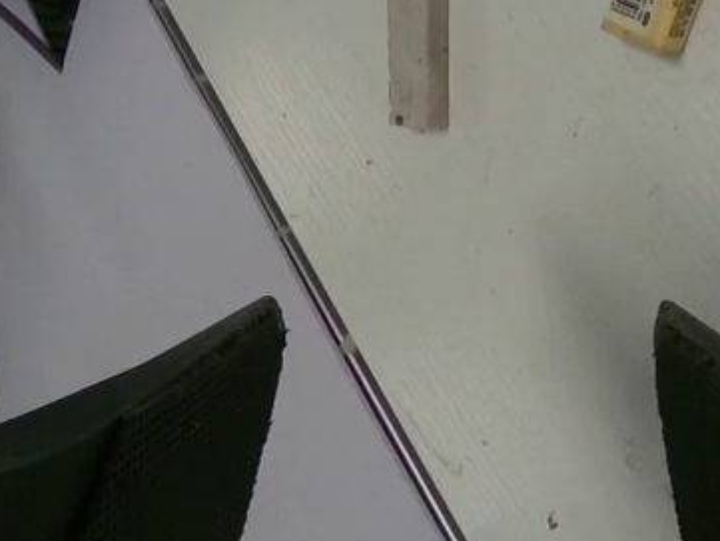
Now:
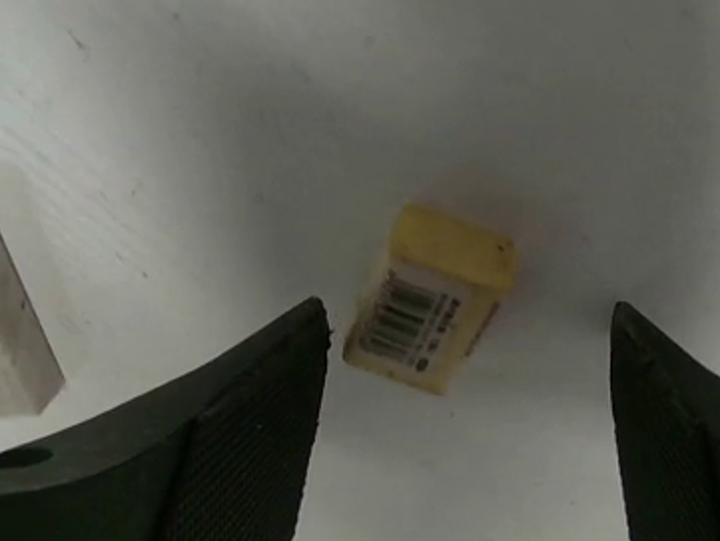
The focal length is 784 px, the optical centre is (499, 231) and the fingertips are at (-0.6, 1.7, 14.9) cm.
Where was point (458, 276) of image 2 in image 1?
out of view
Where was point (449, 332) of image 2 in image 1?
out of view
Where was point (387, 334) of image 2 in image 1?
out of view
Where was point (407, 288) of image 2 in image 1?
out of view
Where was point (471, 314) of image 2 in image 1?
out of view
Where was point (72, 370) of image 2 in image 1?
[454, 116]
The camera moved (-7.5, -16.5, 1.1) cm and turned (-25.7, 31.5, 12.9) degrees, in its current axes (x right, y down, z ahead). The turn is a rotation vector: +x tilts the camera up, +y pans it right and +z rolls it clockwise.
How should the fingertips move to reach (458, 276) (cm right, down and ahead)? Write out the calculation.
Same point in image 1: out of view, so can't triangulate
Estimated depth: about 13.1 cm
Right of the camera = (x - centre x) * depth / focal length = (458 - 499) * 13.1 / 784 = -0.7 cm
Down from the camera = (y - centre y) * depth / focal length = (276 - 231) * 13.1 / 784 = 0.8 cm
Offset = (right, down, depth) - fingertips = (-0.7, 0.8, 13.1) - (-0.6, 1.7, 14.9) = (-0.1, -0.9, -1.8) cm
Would the fingertips close on that exact spot? no
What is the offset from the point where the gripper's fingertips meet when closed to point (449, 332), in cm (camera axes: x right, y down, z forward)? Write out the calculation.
Same point in image 1: out of view, so can't triangulate
Estimated depth: about 13.8 cm
Right of the camera = (x - centre x) * depth / focal length = (449 - 499) * 13.8 / 784 = -0.9 cm
Down from the camera = (y - centre y) * depth / focal length = (332 - 231) * 13.8 / 784 = 1.8 cm
Offset = (right, down, depth) - fingertips = (-0.9, 1.8, 13.8) - (-0.6, 1.7, 14.9) = (-0.3, 0.1, -1.1) cm
Would the fingertips close on that exact spot? yes
